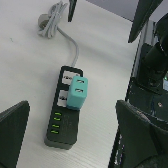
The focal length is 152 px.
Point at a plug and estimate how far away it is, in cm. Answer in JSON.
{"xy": [76, 92], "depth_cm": 22.9}
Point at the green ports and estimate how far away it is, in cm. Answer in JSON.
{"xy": [55, 126], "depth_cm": 24.2}
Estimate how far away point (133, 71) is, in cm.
40.8
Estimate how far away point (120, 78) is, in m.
0.381
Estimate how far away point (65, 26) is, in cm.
45.4
